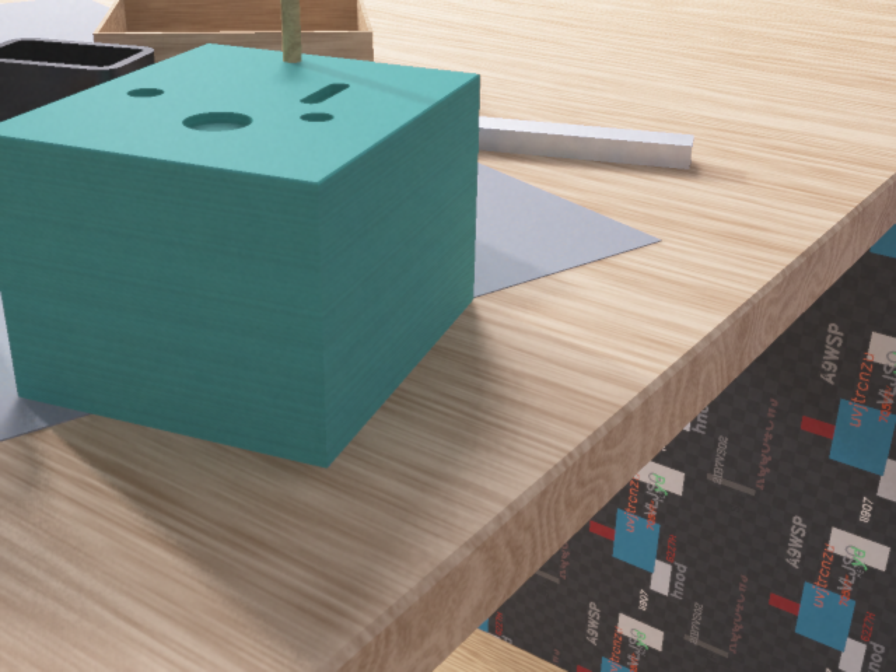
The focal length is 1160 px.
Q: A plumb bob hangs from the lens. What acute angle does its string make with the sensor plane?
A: 27°
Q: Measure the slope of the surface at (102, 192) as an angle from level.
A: 90°
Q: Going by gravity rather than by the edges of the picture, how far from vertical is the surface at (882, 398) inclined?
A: 0°
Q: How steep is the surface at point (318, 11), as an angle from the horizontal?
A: 90°
